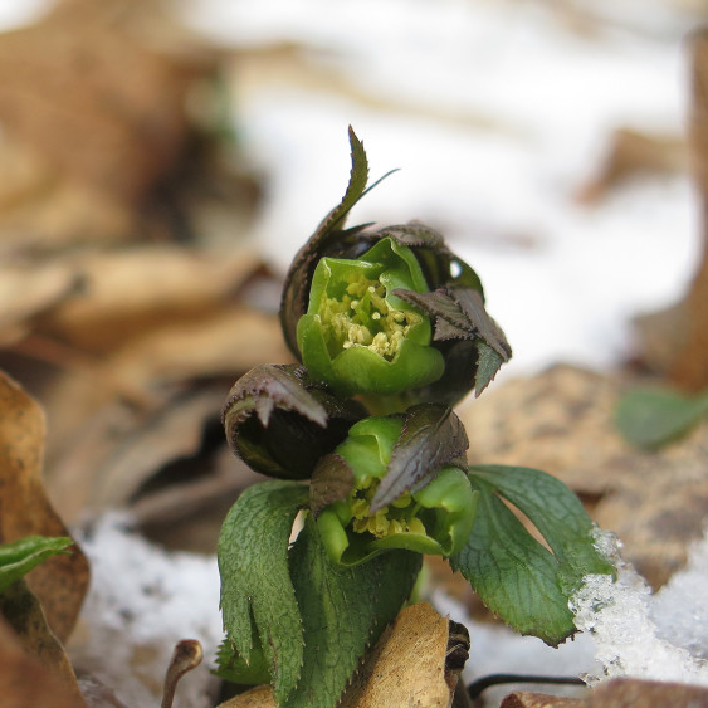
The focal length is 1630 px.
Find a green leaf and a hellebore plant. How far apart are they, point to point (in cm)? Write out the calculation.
Green leaf: at (262, 577), depth ≈ 24.3 cm
Hellebore plant: at (379, 468), depth ≈ 23.6 cm
Offset in the image plane ≈ 2.3 cm
Depth offset = 24.3 − 23.6 = 0.7 cm
Distance = √(offset in the image plane² + depth offset²) = √(2.3² + 0.7²) = 2.4 cm
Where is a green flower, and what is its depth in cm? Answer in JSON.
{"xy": [394, 517], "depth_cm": 24.3}
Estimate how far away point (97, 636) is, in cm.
29.7
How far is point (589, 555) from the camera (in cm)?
24.9
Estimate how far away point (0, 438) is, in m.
0.30
